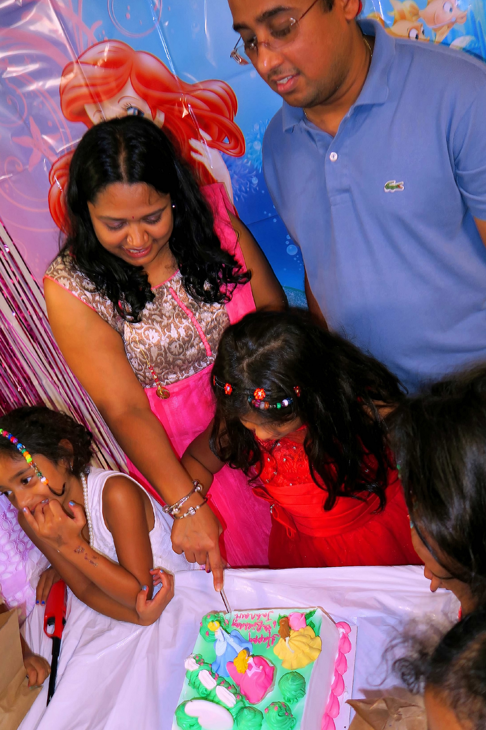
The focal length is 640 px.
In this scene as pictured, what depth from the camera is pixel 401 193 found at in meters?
1.35

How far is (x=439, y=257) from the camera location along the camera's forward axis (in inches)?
54.9

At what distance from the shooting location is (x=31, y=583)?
1736 millimetres

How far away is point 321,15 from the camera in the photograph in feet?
4.06

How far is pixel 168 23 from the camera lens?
1713 mm

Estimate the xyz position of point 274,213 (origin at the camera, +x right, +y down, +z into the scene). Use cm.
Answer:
(9, -44, 188)

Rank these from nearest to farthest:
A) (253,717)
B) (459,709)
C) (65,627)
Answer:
(459,709) → (253,717) → (65,627)

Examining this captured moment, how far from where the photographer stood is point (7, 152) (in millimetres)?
1931

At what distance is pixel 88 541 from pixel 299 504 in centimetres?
56

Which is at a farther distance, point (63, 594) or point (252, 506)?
point (252, 506)

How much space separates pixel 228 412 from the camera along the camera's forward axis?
154 cm

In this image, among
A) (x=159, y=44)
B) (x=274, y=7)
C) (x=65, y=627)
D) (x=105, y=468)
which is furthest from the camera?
(x=105, y=468)

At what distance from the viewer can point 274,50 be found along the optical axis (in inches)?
49.3

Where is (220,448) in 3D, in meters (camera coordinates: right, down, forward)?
(-0.06, 0.23, 1.75)

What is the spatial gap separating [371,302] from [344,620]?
0.69 meters

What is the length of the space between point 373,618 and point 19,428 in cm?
103

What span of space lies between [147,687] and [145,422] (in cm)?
71

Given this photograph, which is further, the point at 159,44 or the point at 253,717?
the point at 159,44

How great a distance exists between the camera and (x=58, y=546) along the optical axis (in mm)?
1558

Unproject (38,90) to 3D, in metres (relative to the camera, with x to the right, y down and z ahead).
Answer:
(-0.59, -0.78, 1.85)

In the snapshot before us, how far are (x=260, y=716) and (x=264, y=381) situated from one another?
0.69 metres

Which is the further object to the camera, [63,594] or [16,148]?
[16,148]

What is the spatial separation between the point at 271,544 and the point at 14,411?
847mm
